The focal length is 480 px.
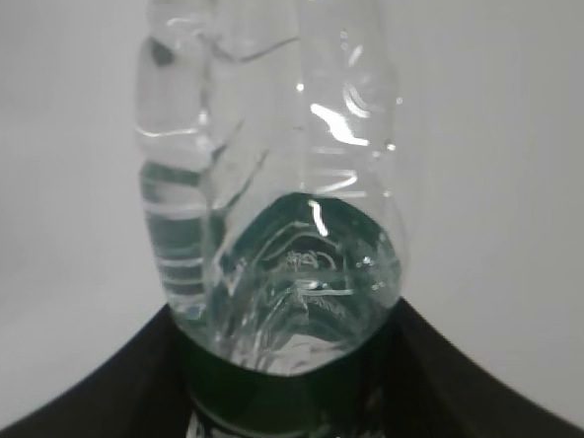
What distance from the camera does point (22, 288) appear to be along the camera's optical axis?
272 mm

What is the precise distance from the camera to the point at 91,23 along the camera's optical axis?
0.298 m

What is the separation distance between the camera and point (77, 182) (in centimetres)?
30.3

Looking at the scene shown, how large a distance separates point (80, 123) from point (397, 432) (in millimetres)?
270

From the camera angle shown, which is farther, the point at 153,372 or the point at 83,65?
the point at 83,65

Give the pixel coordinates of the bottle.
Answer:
(265, 235)

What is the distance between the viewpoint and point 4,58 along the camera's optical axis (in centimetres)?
24.5

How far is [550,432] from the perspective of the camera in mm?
65

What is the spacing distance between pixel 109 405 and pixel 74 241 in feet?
0.850

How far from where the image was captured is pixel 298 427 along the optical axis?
0.320 feet

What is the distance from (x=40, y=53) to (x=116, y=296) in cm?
17.3

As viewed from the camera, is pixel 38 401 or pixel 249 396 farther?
pixel 38 401

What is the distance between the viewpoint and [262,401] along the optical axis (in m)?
0.095

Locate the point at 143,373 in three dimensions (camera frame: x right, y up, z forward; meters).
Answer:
(-0.025, -0.026, 0.082)

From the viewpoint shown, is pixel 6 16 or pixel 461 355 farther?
pixel 6 16

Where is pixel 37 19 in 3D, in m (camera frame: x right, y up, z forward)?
(-0.138, 0.108, 0.261)

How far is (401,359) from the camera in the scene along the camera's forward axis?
9.5 cm
